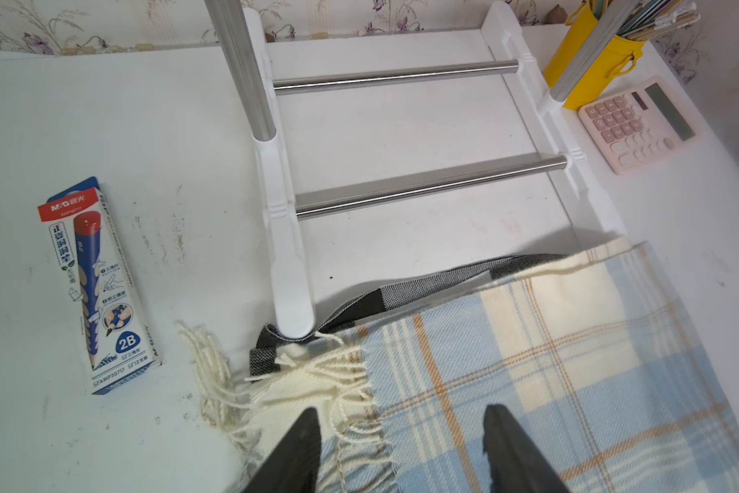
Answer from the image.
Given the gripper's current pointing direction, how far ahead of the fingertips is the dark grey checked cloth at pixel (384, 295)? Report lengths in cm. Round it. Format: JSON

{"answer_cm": 22}

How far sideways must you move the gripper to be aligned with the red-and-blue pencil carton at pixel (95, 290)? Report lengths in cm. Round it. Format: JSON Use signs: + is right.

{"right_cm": -28}

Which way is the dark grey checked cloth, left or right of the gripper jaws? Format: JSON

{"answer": "left"}

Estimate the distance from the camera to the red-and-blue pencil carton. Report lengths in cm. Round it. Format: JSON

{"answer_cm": 29}

